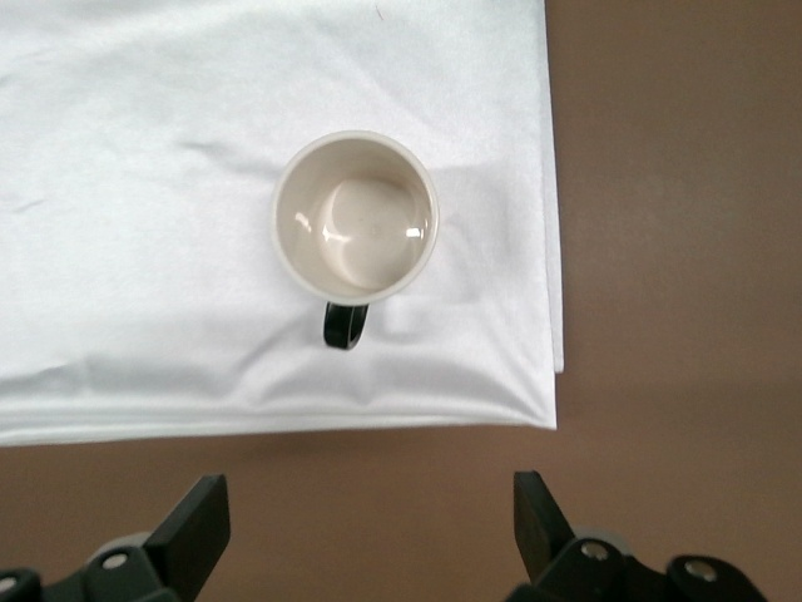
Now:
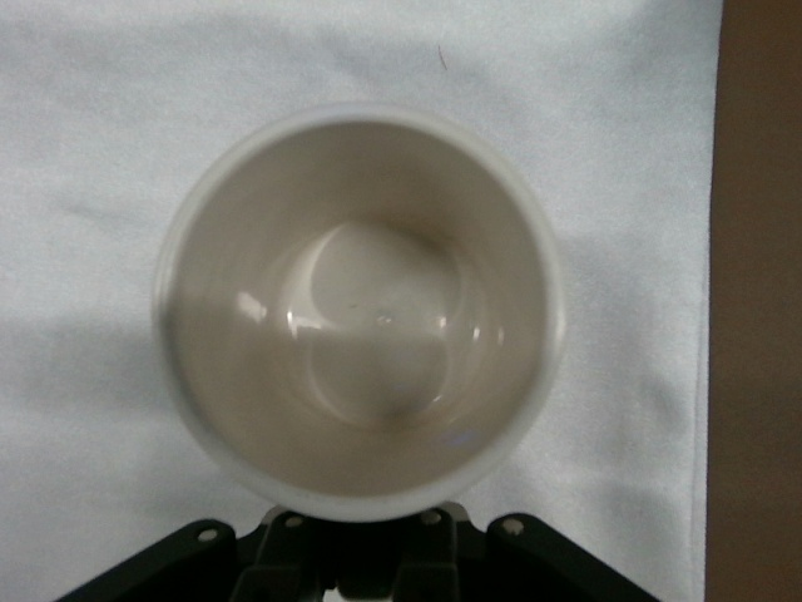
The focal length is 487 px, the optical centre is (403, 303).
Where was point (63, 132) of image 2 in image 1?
[173, 102]
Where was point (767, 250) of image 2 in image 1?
[591, 96]
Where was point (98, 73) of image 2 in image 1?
[184, 63]
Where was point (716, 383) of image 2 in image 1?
[565, 181]
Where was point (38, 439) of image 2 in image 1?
[201, 272]
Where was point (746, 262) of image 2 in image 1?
[578, 106]
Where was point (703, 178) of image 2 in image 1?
[545, 58]
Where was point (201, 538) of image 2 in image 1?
on the gripper
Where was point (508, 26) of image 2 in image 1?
out of view
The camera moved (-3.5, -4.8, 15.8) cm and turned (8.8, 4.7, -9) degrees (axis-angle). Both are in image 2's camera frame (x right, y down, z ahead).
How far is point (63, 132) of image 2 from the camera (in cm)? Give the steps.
In image 1: (173, 102)
Lens distortion: small
Corrected for the turn = (173, 102) rotated by (-8.8, -4.7, 9) degrees = (165, 143)
Shift in x = 165 - 63 = 102 px
Pixels from centre = 165 - 403 = -238 px
Depth = (focal length · move right - pixels from centre · move ahead) / shift = (487 · (-3.5) - (-238) · 15.8) / 102 = (-1704.5 - (-3760.4)) / 102 = 2055.9 / 102 = 20.2 cm
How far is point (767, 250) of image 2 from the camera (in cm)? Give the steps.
In image 1: (591, 96)
Lens distortion: small
Corrected for the turn = (591, 96) rotated by (-8.8, -4.7, 9) degrees = (561, 210)
Shift in x = 561 - 767 = -206 px
Pixels from centre = 561 - 403 = 158 px
Depth = (focal length · move right - pixels from centre · move ahead) / shift = (487 · (-3.5) - 158 · 15.8) / (-206) = (-1704.5 - 2496.4) / (-206) = -4200.9 / (-206) = 20.4 cm
